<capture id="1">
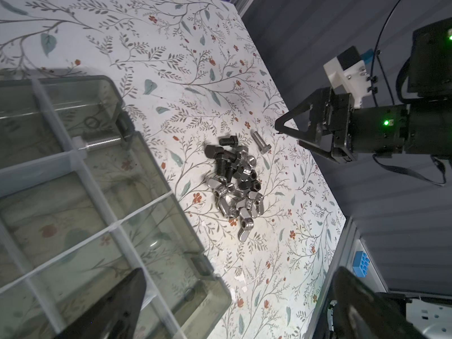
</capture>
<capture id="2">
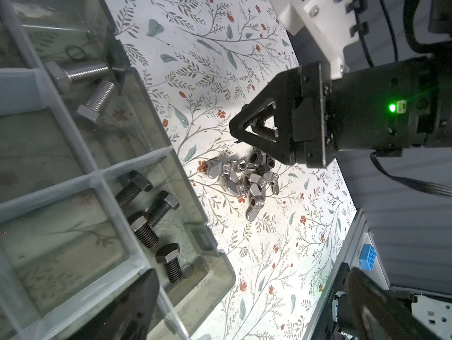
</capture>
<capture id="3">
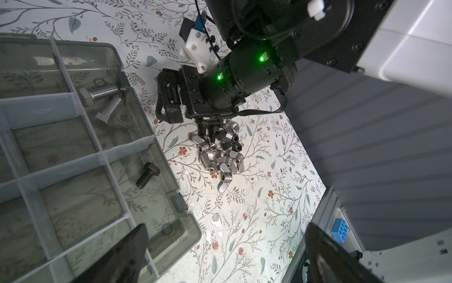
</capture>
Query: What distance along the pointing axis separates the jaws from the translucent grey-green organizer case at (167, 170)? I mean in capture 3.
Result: 129 mm
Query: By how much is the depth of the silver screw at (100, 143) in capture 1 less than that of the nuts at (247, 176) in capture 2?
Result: 82 mm
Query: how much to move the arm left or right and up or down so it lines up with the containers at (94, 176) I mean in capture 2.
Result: left by 112 mm / up by 22 mm
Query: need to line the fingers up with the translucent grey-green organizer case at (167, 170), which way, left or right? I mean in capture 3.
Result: left
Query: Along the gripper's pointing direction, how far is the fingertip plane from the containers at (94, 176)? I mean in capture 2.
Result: 61 mm
